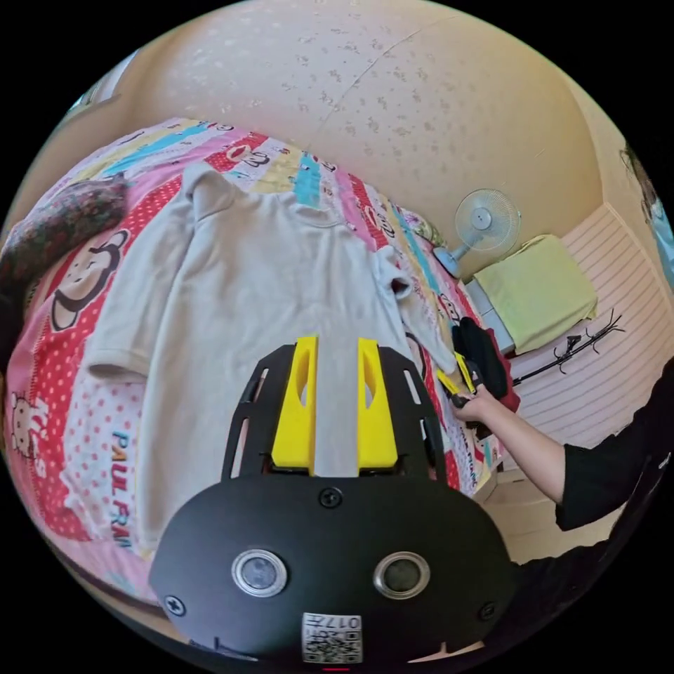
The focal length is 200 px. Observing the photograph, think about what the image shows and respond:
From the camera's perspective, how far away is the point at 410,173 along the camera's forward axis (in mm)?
1069

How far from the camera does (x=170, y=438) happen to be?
0.158m

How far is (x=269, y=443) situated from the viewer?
66 millimetres

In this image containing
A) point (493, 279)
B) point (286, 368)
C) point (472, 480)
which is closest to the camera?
point (286, 368)

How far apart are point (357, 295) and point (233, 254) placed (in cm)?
29.3

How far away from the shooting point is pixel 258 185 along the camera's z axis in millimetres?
483

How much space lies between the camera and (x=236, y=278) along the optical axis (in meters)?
0.302

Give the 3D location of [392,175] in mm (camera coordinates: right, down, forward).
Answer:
(388, -1214, 1095)

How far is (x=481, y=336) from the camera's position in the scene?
68.2 centimetres

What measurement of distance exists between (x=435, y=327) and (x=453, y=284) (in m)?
0.676

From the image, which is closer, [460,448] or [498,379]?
[460,448]

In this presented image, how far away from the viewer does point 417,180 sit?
111.4cm

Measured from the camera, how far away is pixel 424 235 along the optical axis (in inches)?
49.23

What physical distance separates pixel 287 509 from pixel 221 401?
218 mm

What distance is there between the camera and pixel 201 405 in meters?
0.197

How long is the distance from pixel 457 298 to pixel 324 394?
108.1 cm

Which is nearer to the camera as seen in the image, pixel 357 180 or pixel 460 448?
pixel 460 448

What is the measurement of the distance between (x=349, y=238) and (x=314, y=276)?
0.826 feet

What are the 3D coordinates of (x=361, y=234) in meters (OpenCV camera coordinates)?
(0.090, -0.435, 0.715)

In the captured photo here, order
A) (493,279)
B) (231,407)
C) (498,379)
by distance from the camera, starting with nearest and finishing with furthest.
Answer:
(231,407), (498,379), (493,279)

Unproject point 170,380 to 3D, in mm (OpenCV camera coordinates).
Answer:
(-202, 44, 185)

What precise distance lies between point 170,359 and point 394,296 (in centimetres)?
54.1

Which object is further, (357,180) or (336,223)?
(357,180)
